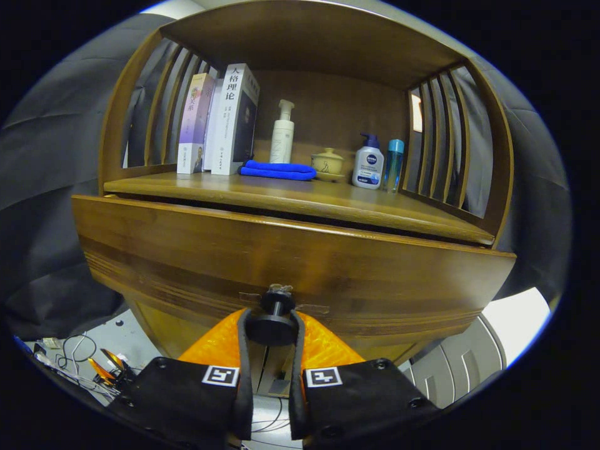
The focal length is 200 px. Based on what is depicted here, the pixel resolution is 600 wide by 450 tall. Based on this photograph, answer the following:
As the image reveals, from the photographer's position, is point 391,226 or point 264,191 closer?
point 391,226

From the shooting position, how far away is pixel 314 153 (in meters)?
0.49

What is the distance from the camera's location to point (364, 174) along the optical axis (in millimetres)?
417

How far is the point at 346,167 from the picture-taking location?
1.612ft

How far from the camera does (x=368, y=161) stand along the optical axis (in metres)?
0.41

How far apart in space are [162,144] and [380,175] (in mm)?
450

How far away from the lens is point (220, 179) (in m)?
0.25

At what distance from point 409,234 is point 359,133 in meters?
0.40

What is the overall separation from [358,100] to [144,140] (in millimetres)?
514

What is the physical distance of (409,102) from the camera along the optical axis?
401 millimetres

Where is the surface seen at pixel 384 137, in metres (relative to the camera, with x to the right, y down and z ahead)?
(0.229, -0.265, 0.468)

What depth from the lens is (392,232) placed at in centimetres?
18.3

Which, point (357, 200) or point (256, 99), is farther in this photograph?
point (256, 99)

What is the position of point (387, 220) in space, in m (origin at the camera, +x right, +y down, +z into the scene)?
(0.081, -0.005, 0.178)

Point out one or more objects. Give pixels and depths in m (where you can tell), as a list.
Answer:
- drawer [284, 262]
- tall white pump bottle [282, 134]: 0.380 m
- folded blue cloth [277, 170]: 0.355 m
- small tan lidded pot [328, 164]: 0.410 m
- round dark knob [272, 326]
- slim blue bottle [394, 164]: 0.410 m

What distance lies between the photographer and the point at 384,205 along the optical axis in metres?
0.23

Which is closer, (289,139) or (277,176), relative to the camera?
(277,176)

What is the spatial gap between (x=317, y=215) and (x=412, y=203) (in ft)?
0.76
